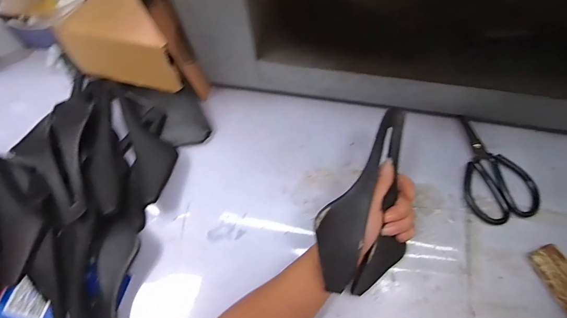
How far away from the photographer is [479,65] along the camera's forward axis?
48.1 centimetres

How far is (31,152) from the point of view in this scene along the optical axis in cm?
49.7

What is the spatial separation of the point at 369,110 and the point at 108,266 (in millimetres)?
430

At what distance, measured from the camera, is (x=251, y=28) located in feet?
1.474

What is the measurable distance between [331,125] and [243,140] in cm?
14.1

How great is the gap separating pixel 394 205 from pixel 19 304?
1.663 ft

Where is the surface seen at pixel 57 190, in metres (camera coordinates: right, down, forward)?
(-0.299, 0.041, 0.456)

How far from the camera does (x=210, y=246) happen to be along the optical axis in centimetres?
48.1

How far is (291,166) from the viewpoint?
53.0cm

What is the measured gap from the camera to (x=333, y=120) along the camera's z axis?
548 millimetres

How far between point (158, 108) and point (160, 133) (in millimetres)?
46

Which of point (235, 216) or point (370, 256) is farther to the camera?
point (235, 216)

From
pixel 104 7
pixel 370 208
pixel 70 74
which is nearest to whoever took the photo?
pixel 370 208

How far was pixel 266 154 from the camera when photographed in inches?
21.04

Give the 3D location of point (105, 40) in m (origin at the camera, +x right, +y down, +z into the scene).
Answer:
(-0.279, -0.186, 0.542)

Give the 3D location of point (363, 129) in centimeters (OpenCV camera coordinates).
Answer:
(12.5, -4.7, 54.1)

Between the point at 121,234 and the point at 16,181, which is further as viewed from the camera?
the point at 16,181

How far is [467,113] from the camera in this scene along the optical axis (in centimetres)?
52.5

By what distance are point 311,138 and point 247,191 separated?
13.1cm

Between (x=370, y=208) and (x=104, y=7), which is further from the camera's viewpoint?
(x=104, y=7)

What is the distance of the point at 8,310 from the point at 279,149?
0.422 meters

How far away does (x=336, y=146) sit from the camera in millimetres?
542

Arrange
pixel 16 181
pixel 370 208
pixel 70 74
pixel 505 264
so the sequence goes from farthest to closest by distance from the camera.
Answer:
1. pixel 70 74
2. pixel 16 181
3. pixel 505 264
4. pixel 370 208
